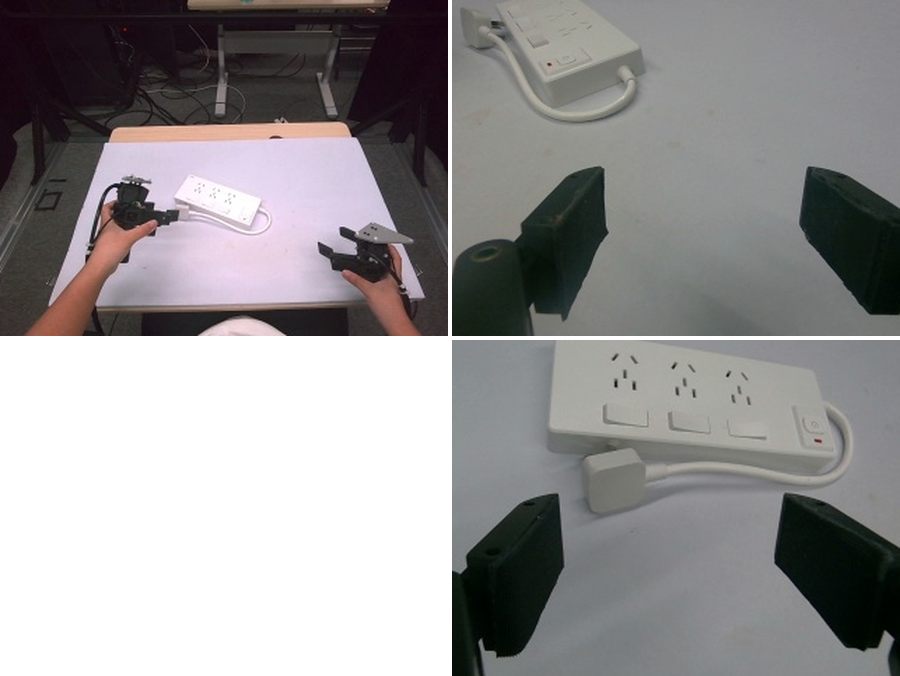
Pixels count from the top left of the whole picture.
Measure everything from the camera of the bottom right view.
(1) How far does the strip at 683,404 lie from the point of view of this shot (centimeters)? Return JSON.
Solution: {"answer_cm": 22}
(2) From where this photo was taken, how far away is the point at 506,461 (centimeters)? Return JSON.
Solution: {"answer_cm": 20}
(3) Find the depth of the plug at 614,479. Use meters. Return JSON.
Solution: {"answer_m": 0.18}
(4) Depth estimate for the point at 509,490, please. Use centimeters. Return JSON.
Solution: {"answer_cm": 19}
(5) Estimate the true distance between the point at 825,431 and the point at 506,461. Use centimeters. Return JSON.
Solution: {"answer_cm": 23}
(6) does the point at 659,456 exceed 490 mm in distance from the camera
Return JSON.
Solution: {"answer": false}
